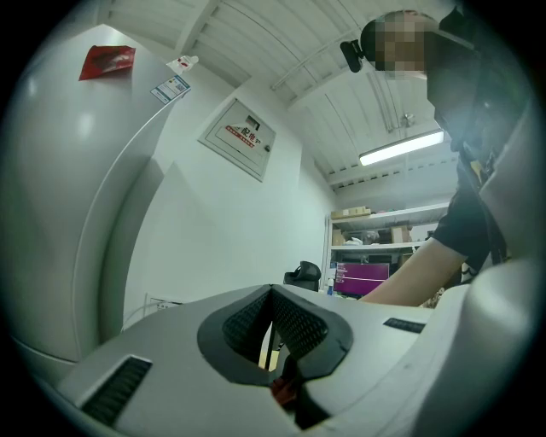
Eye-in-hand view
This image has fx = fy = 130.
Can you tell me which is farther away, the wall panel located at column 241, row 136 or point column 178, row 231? the wall panel located at column 241, row 136
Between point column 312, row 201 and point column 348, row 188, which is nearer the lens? point column 312, row 201
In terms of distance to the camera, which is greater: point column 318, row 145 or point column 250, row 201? point column 318, row 145
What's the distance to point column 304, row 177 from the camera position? 5.7 feet
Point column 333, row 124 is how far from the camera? 4.8 feet
